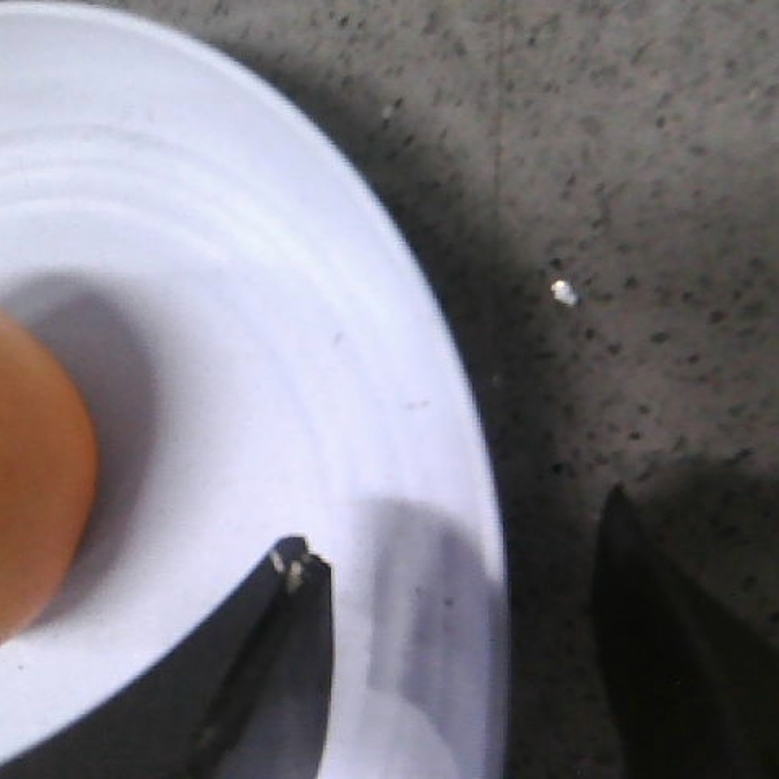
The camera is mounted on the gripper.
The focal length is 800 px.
Lining the jaws up with the plate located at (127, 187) requires a translation of 0.068 meters to the left and 0.048 meters up.
The Euclidean distance from the gripper fingertips to the orange is 0.075 meters.
The along-axis distance from the fingertips to the plate works out to 0.069 meters.
